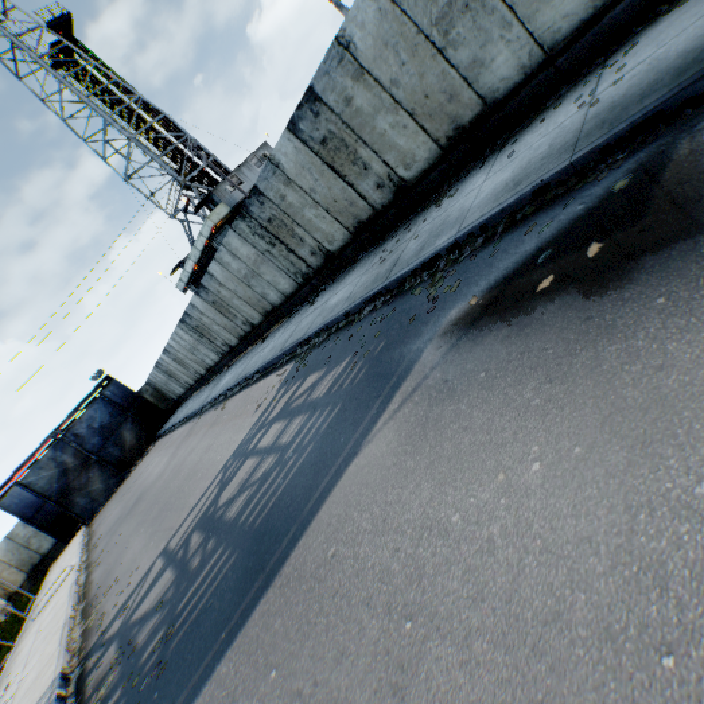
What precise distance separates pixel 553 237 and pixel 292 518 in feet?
13.3

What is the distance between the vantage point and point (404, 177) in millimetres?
9207

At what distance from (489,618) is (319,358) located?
6848 mm

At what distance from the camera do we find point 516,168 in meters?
5.87

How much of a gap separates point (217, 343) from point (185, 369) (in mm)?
7650

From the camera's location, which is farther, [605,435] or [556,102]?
[556,102]

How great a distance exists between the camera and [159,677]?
5044mm

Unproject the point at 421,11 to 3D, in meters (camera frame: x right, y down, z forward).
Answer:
(1.13, -5.49, 6.60)

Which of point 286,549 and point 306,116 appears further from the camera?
point 306,116

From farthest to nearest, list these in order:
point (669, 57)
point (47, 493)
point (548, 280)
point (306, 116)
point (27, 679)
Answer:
point (47, 493), point (27, 679), point (306, 116), point (669, 57), point (548, 280)

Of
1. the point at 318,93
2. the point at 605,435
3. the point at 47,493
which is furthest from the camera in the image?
the point at 47,493

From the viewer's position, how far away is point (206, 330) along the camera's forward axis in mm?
21601

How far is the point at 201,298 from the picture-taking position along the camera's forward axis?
19.0 m

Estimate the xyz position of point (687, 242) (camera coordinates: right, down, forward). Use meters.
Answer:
(2.19, -0.71, 2.70)

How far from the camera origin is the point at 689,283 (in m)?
2.49

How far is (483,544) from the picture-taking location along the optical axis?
254 cm

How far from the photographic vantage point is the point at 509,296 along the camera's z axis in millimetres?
4141

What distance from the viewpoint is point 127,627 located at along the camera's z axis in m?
7.34

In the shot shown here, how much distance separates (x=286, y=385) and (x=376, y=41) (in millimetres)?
6940

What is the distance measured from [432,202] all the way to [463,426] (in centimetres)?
674

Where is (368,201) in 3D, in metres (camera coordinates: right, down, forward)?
(0.40, -3.67, 10.23)

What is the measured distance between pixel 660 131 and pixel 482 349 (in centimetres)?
263

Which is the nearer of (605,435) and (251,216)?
(605,435)
